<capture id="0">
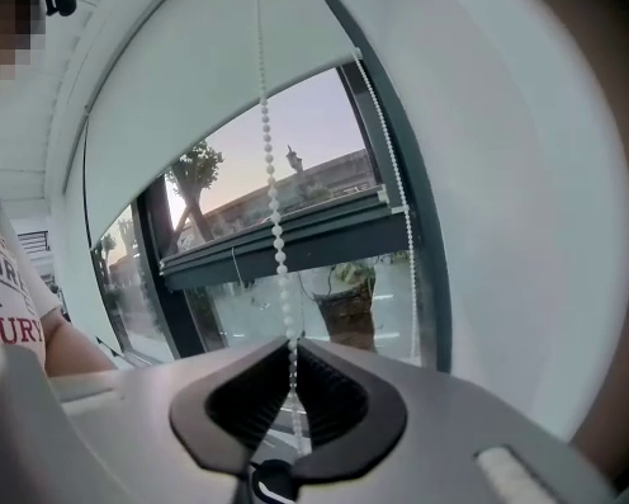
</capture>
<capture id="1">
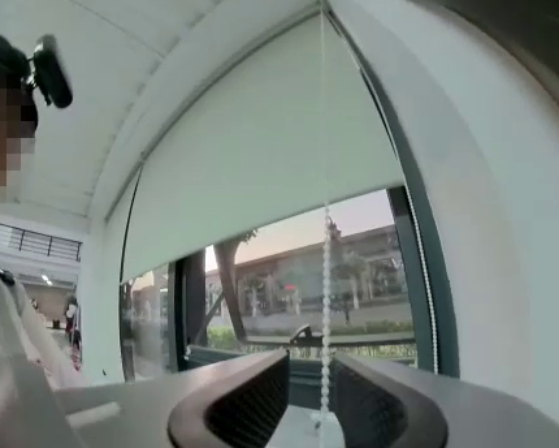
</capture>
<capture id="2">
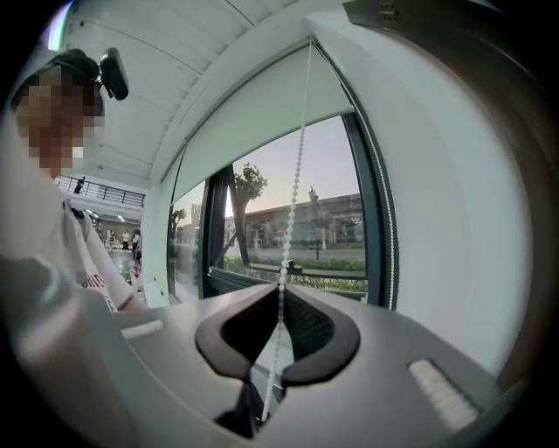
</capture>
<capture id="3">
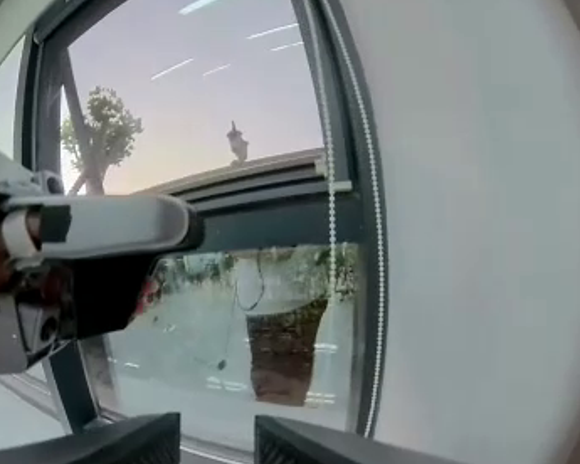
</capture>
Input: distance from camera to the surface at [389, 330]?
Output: It's 346 mm away.
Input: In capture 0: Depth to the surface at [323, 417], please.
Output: Roughly 79 mm.
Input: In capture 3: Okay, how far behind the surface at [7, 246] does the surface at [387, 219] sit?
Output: 265 mm more distance.
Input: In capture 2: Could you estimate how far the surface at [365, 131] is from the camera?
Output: Roughly 311 mm from the viewpoint.
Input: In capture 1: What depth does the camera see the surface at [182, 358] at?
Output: Looks like 631 mm.
